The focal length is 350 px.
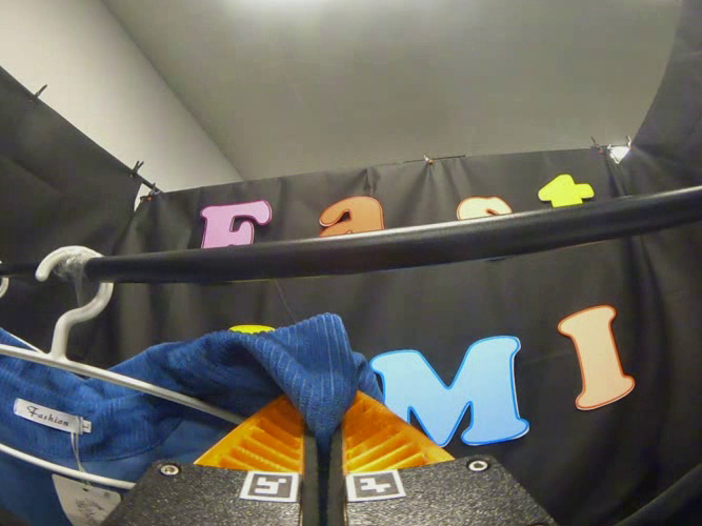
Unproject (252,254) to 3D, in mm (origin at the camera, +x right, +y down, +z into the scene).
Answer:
(-43, -4, 144)

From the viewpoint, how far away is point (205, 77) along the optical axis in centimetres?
187.7

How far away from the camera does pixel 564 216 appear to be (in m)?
0.114

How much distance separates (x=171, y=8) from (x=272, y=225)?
186.0 cm

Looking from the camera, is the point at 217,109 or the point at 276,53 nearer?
the point at 276,53

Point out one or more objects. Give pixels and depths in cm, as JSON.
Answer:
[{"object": "rail", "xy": [425, 245], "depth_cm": 12.7}]

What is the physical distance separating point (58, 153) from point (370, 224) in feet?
3.758

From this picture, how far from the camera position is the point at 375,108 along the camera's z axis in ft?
7.288

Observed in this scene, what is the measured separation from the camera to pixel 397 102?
2160 millimetres

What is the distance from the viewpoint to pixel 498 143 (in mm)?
2482

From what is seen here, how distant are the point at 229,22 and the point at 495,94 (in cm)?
192.0

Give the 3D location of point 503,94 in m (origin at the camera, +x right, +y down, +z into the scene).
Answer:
(1.163, -1.355, 2.008)

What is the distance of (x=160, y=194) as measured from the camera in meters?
1.182

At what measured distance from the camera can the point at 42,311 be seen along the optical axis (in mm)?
709

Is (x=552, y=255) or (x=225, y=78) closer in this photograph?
(x=552, y=255)

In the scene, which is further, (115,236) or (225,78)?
(225,78)

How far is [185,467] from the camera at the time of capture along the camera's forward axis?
65 mm

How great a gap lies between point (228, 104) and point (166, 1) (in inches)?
41.52
